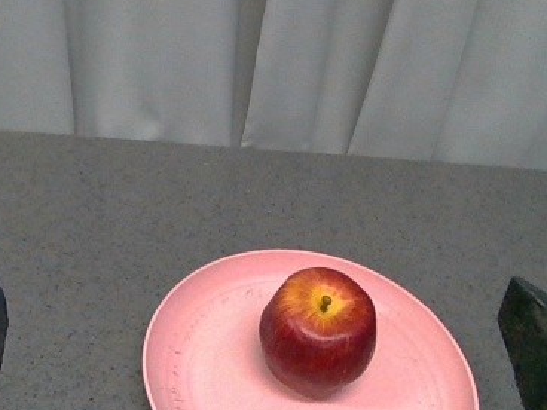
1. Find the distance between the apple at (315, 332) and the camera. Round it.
0.39 m
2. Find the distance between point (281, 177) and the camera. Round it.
0.67 m
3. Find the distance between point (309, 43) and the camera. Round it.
0.64 m
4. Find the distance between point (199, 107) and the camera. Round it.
0.68 m
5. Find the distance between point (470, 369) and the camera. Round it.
0.48 m
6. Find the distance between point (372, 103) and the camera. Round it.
0.68 m
